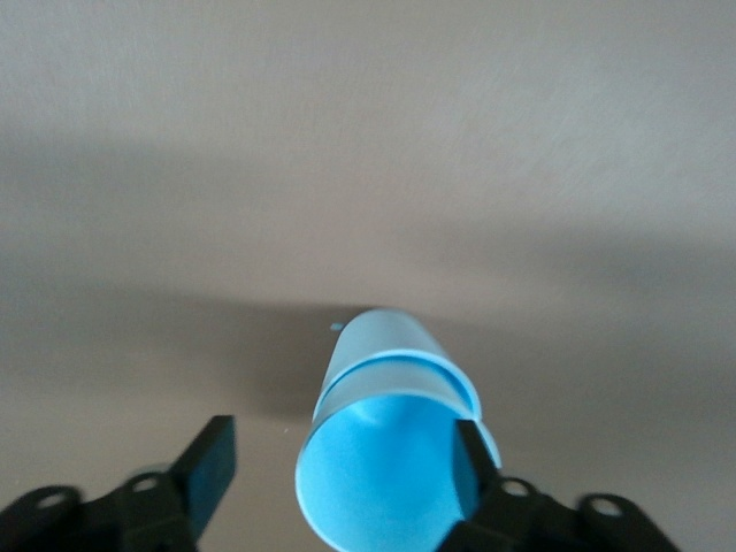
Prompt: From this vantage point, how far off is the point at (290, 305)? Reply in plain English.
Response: The depth is 27 centimetres.

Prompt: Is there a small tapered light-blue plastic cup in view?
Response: Yes

